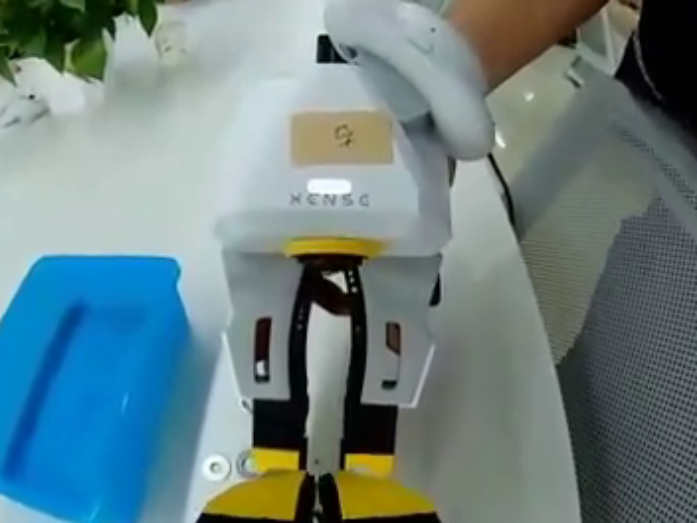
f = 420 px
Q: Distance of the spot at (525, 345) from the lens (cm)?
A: 26.8
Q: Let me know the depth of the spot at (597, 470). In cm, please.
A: 21.5
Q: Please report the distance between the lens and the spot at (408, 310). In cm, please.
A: 16.1
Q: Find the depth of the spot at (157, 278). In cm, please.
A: 24.7
